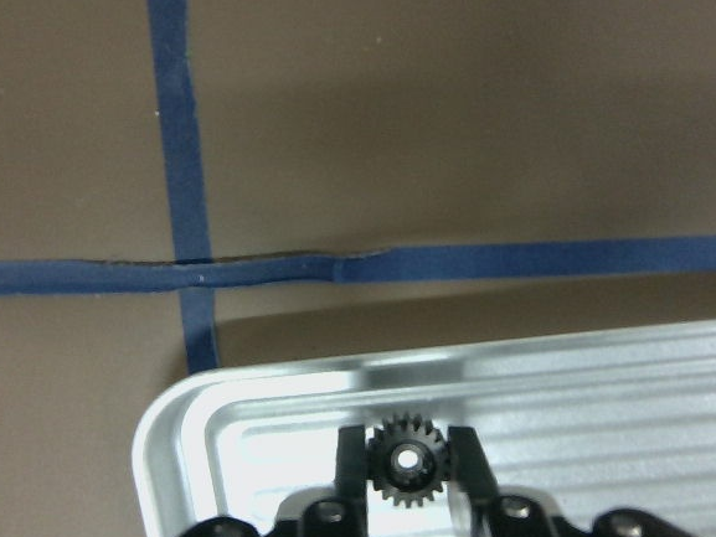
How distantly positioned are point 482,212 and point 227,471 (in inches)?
4.44

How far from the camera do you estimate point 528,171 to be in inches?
6.38

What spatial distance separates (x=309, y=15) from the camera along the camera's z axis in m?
0.15

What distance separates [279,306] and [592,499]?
11.7cm

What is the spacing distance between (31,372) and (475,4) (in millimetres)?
170

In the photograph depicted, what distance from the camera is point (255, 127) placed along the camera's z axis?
0.527ft

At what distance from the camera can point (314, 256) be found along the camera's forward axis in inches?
6.68

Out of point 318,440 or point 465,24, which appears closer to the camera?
point 465,24

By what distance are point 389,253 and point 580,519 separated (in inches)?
3.40

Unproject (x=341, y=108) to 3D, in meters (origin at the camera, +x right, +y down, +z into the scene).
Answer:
(-0.004, -0.044, 0.159)

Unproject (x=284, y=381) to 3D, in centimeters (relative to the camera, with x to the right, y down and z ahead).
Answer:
(-2.2, 3.4, 17.6)

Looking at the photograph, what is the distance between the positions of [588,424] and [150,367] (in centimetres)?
13.6

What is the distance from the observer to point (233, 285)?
0.17 metres

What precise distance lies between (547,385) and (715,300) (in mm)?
56

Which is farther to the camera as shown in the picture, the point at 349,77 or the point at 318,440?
the point at 318,440

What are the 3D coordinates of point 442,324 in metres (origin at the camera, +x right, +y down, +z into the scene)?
(0.025, 0.017, 0.174)

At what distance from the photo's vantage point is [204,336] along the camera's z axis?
0.580ft

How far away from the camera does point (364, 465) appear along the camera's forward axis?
13.7 cm

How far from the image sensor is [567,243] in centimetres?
16.7

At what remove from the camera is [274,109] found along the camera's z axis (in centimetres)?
15.9

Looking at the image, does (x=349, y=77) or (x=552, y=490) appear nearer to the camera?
(x=349, y=77)
